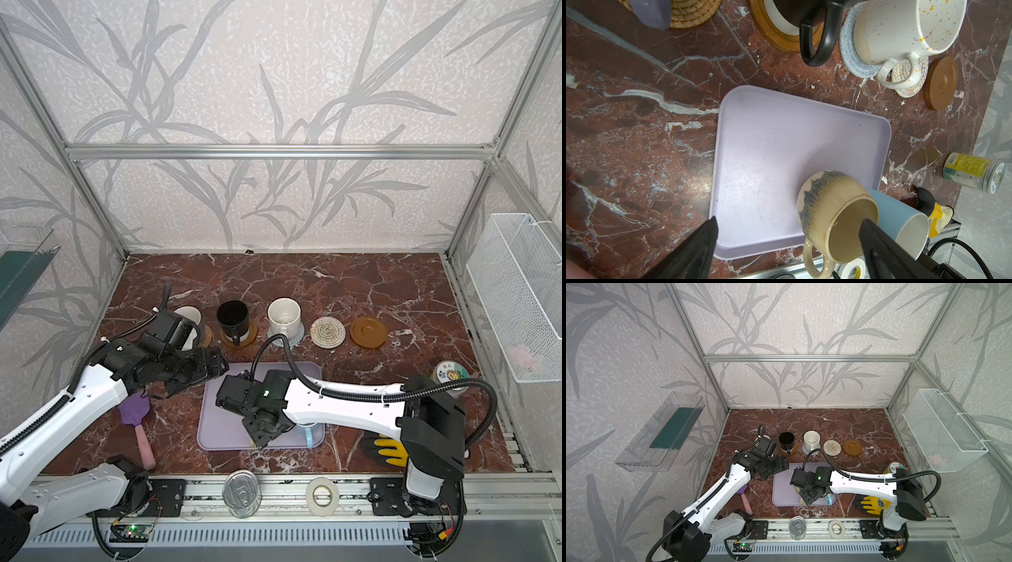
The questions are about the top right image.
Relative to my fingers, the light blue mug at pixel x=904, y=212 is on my right.
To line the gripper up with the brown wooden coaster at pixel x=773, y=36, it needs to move 1.5 centimeters to the left.
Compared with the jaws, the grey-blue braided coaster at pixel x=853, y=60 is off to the right.
